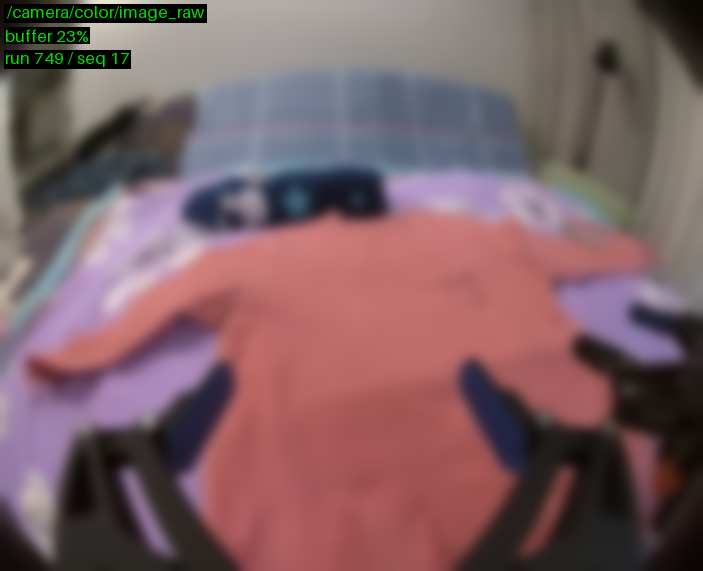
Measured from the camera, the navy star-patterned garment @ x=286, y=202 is 399 millimetres away.
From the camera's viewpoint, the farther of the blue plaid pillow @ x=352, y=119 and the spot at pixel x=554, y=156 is the spot at pixel x=554, y=156.
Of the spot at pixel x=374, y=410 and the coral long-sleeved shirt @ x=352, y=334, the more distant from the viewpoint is the coral long-sleeved shirt @ x=352, y=334.
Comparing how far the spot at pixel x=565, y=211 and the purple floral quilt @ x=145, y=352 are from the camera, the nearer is the purple floral quilt @ x=145, y=352.
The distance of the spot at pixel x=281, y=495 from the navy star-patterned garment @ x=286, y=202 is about 380 millimetres.
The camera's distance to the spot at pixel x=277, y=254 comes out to 322 millimetres.
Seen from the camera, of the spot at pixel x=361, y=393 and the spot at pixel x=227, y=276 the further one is the spot at pixel x=227, y=276.
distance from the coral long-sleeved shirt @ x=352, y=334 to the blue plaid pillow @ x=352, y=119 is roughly 913 millimetres
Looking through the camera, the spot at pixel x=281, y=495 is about 126 millimetres away.
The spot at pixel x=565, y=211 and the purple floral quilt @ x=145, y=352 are 1011 millimetres apart.
